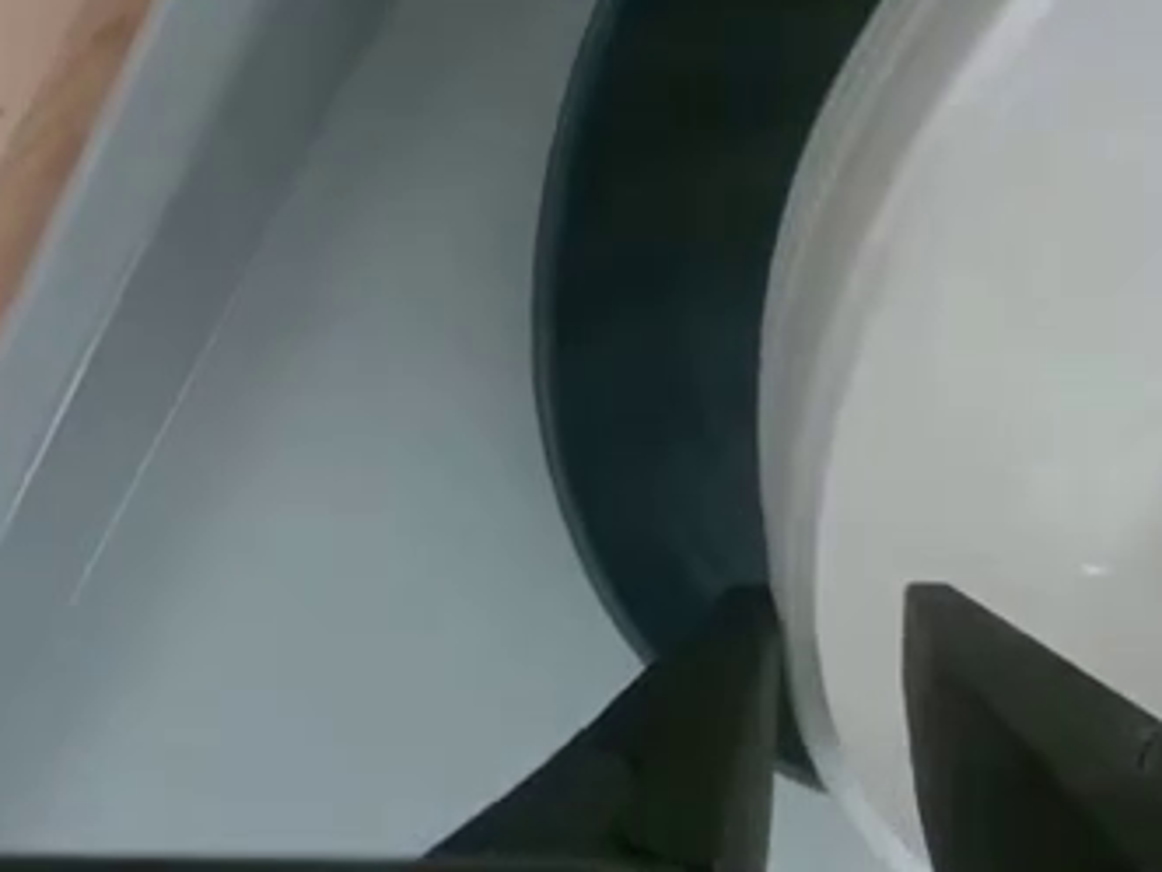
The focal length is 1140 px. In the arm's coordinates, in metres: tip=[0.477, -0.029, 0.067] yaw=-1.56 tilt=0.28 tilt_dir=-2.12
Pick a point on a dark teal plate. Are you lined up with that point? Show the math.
Dark teal plate: at (652, 320)
Where the gripper would land: (837, 627)
Offset right in the picture ≈ -0.010 m
Offset up in the picture ≈ 0.017 m
Picture right, in the arm's axes = (cos(yaw), sin(yaw)) = (cos(-1.56), sin(-1.56)) = (0.011, -1.000)
Picture up, in the arm's axes = (-sin(yaw), cos(yaw)) = (1.000, 0.011)
Move = offset right × picture right + offset up × picture up = -0.010 × (0.011, -1.000) + 0.017 × (1.000, 0.011) = (0.017, 0.010) m
Target = tip + move = (0.477, -0.029) + (0.017, 0.010) = (0.494, -0.019) m
Length of the move = √(0.017² + 0.010²) = 0.01972 m
Lined up (within 0.02 m)? 0.01972 < 0.02, so yes
